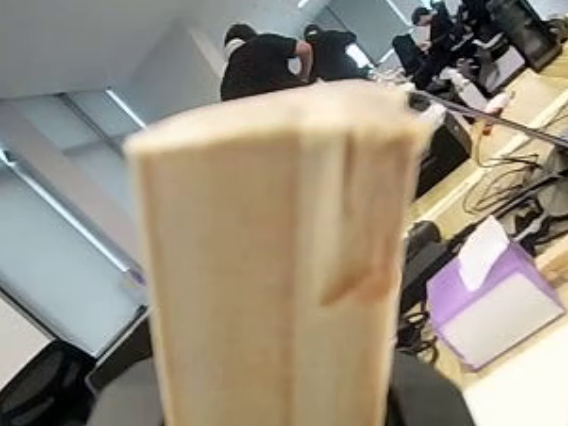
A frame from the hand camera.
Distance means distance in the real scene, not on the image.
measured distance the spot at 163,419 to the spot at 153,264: 2.2 cm
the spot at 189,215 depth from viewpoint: 5.7 cm
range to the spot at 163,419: 6.8 cm
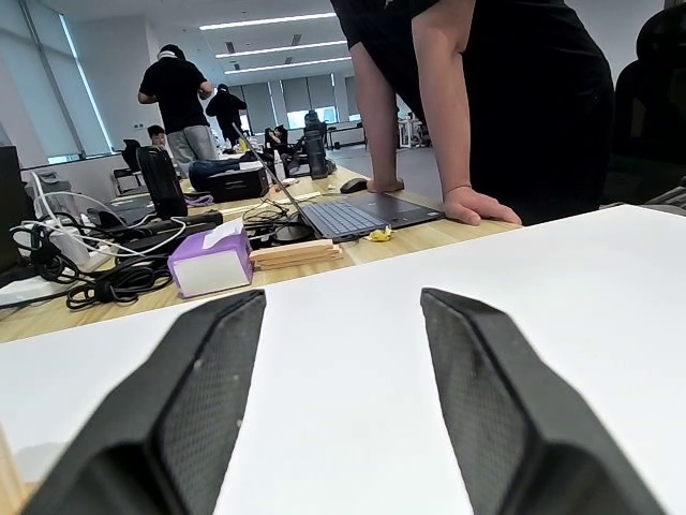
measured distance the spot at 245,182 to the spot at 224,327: 120.9 cm
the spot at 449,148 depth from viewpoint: 63.3 cm
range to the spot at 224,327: 7.4 cm
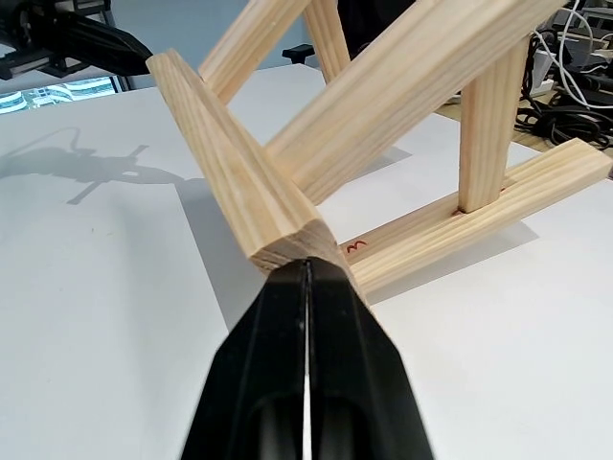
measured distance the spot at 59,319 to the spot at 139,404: 9.9 cm
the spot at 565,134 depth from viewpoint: 45.1 cm
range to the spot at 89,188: 33.6 cm
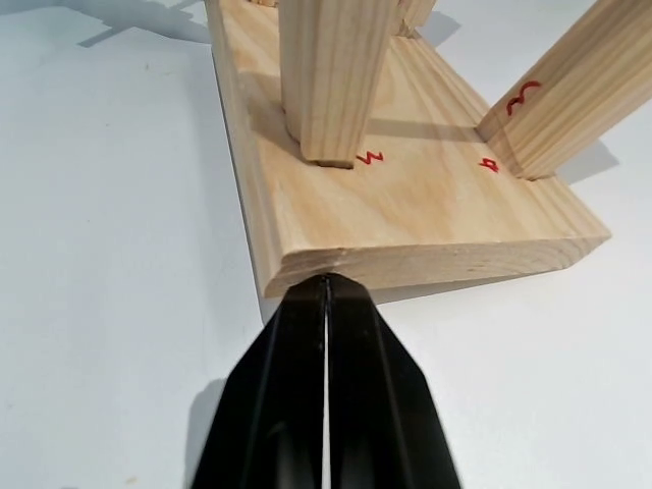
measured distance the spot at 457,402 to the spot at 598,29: 14.4 cm
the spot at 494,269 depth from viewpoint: 13.1 cm
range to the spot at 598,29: 10.7 cm
